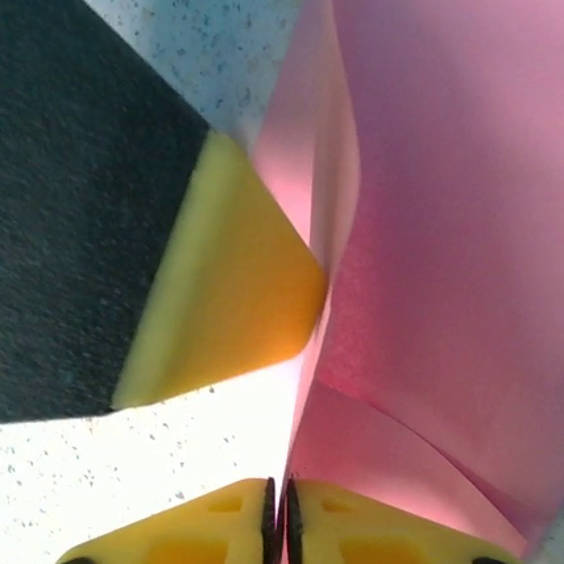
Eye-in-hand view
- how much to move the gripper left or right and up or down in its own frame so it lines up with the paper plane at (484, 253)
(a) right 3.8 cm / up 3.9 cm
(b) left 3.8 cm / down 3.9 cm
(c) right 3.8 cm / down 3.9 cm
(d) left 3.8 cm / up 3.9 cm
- a
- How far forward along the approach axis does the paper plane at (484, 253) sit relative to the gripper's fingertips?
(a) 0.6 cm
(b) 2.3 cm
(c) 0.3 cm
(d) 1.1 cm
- b
